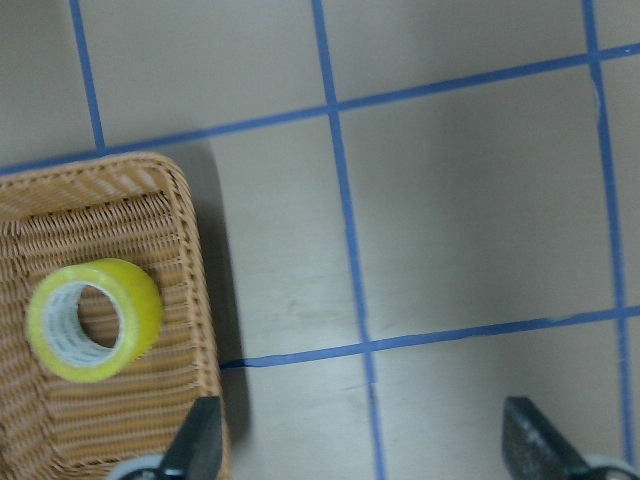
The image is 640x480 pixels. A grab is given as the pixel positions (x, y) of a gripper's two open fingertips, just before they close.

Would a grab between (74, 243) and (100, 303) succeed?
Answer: Yes

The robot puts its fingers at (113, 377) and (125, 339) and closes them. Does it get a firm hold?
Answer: No

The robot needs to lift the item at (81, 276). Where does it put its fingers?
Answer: [[111, 339], [127, 377]]

